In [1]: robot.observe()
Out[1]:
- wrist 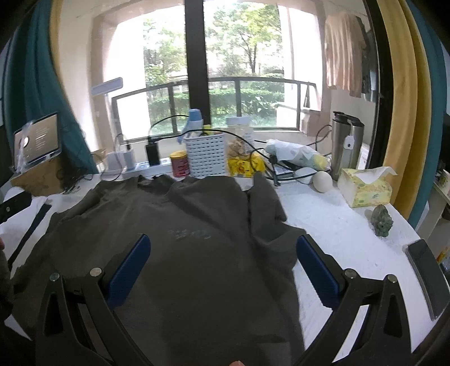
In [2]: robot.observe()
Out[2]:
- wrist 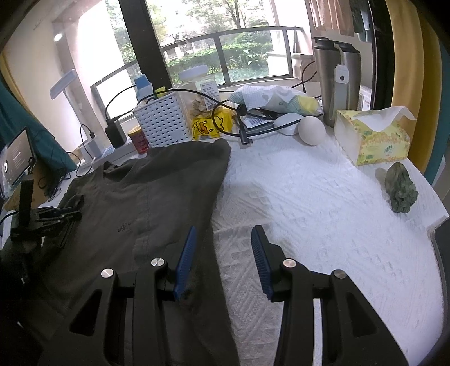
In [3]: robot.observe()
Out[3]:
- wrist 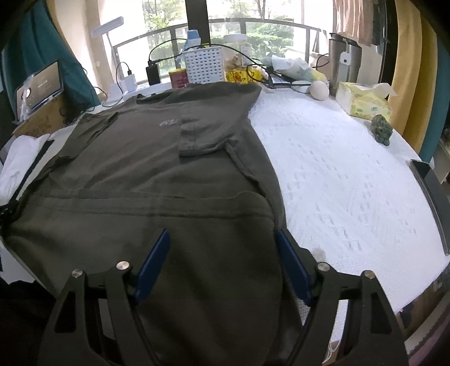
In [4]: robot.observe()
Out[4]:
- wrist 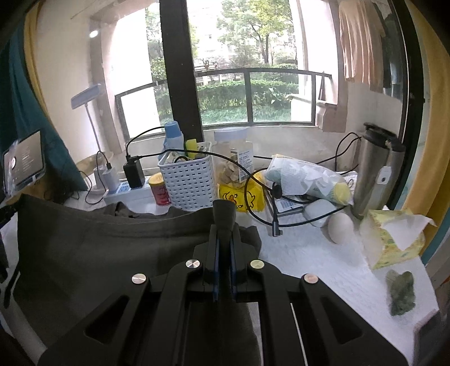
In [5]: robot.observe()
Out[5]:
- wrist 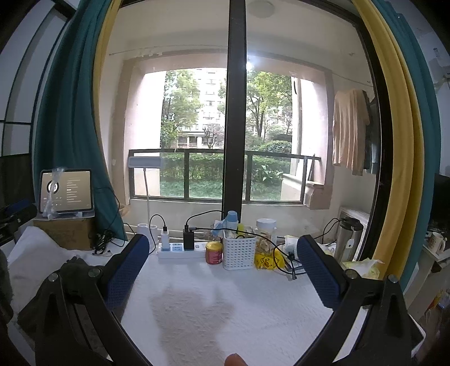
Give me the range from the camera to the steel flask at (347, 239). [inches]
15.6 inches

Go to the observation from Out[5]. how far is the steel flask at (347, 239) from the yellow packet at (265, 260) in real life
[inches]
10.3 inches

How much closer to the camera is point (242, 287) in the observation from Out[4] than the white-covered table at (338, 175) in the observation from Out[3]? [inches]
3.5 inches

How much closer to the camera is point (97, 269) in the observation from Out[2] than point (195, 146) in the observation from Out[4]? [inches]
6.3 inches

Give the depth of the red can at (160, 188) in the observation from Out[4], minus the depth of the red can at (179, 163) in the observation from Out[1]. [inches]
-3.6 inches

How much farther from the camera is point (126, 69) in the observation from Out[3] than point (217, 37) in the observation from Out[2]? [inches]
9.6 inches

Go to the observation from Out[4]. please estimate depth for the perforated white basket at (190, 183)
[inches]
12.2 inches

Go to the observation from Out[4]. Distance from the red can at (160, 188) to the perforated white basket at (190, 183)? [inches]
3.5 inches

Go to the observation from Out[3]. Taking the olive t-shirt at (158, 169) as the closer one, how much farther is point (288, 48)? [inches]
50.3 inches

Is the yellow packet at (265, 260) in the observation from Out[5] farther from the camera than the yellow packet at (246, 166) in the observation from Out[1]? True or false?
True

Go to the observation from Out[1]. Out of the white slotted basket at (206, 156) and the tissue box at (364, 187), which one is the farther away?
The white slotted basket

